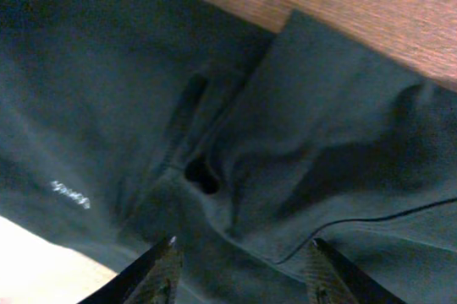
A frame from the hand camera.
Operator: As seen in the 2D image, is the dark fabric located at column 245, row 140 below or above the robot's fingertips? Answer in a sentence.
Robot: In the 2D image, the dark fabric located at column 245, row 140 is above the robot's fingertips.
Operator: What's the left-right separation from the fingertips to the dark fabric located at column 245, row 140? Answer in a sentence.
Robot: The left/right displacement of the dark fabric located at column 245, row 140 relative to the tool tip is 0.2 cm to the right.
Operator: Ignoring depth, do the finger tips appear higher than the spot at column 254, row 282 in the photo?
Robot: Yes.
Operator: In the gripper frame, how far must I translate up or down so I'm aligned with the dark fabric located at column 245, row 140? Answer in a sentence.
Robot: In the wrist camera image, the vertical offset of the dark fabric located at column 245, row 140 from the gripper's pointing line is 0.7 cm up.
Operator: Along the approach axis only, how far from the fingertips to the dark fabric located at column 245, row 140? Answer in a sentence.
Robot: Looking down the gripper's axis, the fingertips are behind the dark fabric located at column 245, row 140 by 8.5 cm.
